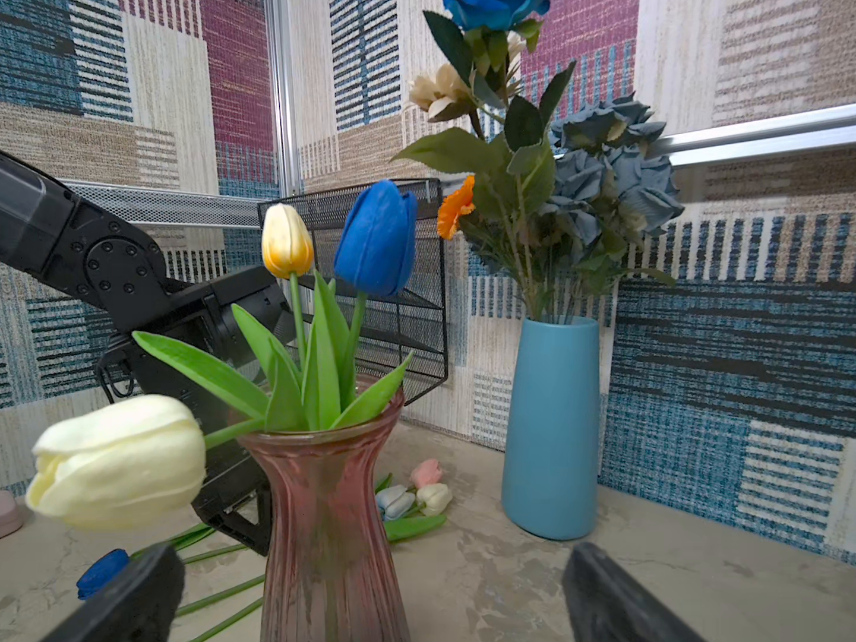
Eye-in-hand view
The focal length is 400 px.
Judging sizes from this photo as if everything were the same distance away, would you underestimate or overestimate the size of the cream tulip located at (119,461) relative to the yellow tulip located at (286,239)?
overestimate
Excluding the object nearer the left edge of the view, which one remains, the pink tulip located at (428,474) or the yellow tulip located at (286,239)?
the pink tulip
If someone behind the camera can't find the pink tulip located at (428,474), should I say check to the left or right of the cream tulip located at (119,461)?
right
If this photo were flipped top-to-bottom, on which side of centre would the cream tulip located at (119,461) be: right or left?
left
If two balls were rolled at equal speed straight from the camera, one to the pink vase located at (333,620) and one to the pink tulip located at (428,474), which object would be hit later, the pink tulip located at (428,474) or the pink vase located at (333,620)?
the pink tulip
If the image gets a direction arrow showing which way the gripper must move to reach the yellow tulip located at (286,239), does it point right or left?
left
